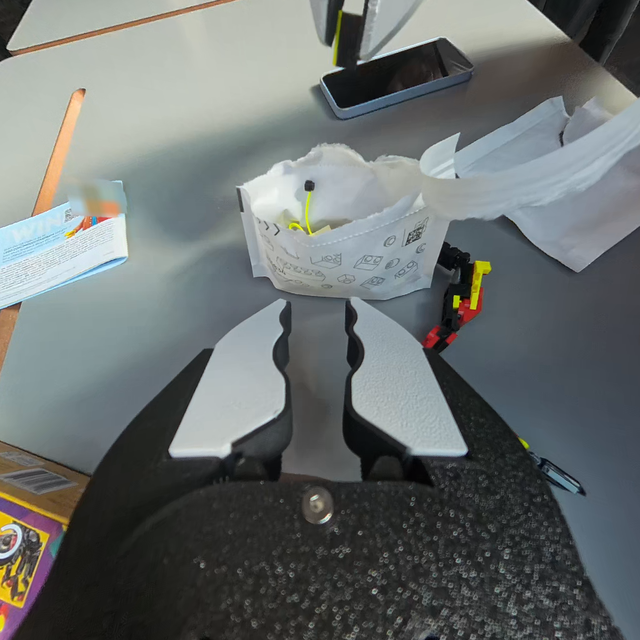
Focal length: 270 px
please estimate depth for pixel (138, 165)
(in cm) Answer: 29.0
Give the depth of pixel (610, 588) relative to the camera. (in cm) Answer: 12.7
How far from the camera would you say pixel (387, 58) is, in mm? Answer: 299
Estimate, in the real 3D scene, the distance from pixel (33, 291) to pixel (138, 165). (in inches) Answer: 6.4
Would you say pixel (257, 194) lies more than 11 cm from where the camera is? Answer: yes
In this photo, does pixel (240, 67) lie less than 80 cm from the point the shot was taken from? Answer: yes
